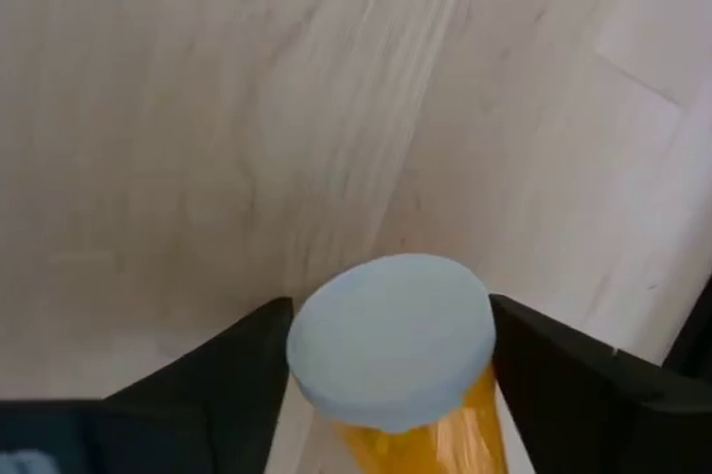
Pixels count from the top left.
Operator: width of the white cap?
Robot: roughly 40 millimeters
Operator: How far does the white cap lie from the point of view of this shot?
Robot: roughly 82 millimeters
